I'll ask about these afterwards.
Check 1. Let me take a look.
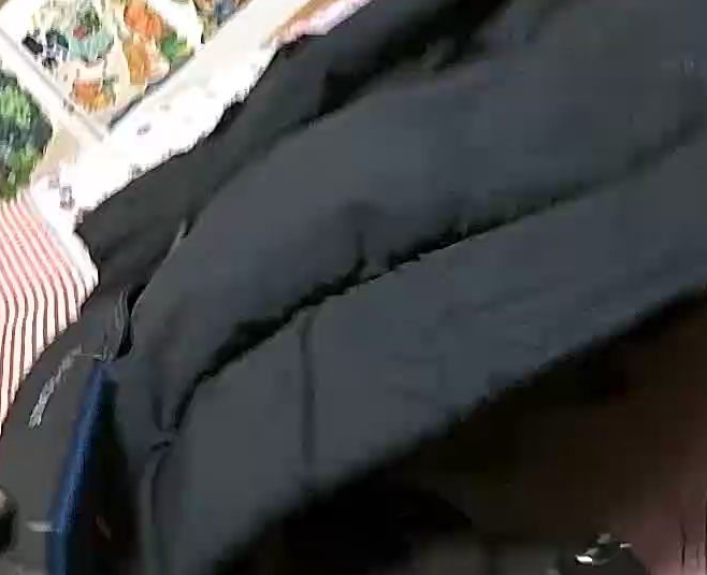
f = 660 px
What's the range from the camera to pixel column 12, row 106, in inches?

48.4 inches

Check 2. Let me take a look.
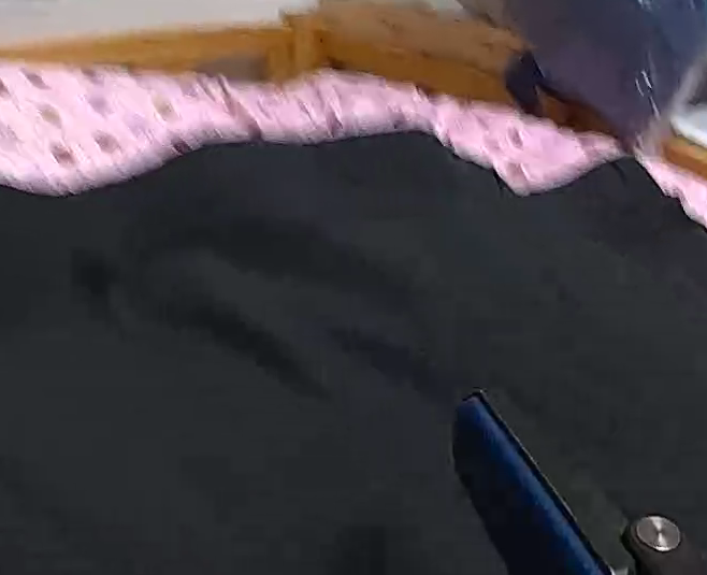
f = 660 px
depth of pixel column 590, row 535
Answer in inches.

3.2 inches

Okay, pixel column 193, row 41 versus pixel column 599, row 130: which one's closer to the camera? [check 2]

pixel column 599, row 130

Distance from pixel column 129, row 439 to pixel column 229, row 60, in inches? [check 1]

54.7 inches

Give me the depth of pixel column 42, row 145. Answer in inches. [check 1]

50.1 inches

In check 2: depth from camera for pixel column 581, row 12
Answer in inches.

27.1 inches

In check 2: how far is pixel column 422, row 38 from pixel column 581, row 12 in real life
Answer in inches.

15.8 inches

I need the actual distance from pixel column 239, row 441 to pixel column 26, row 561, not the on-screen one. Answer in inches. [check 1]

1.2 inches

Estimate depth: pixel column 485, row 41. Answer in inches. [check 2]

37.4 inches

